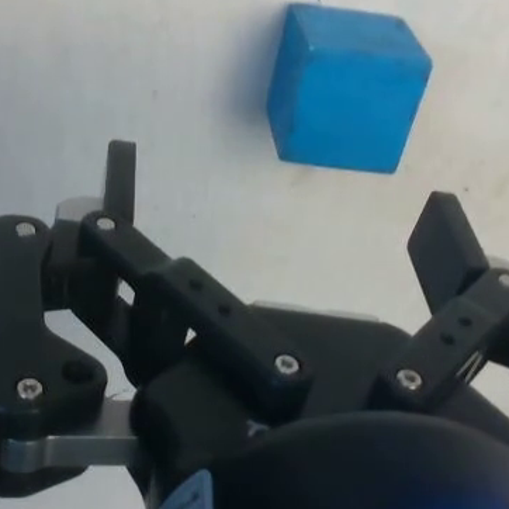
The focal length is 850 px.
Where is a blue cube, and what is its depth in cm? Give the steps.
Position in the image: (346, 86)
Edge pixels: (335, 168), (361, 11)
Apparent size = √((361 - 335)² + (168 - 11)²) = 159 px
Physical size ≈ 6.7 cm
Distance from the camera = focal length × physical size / apparent size = 850 × 6.7 / 159 = 35.8 cm
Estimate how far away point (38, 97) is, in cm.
38.4
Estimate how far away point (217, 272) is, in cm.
44.6
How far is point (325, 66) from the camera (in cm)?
32.5
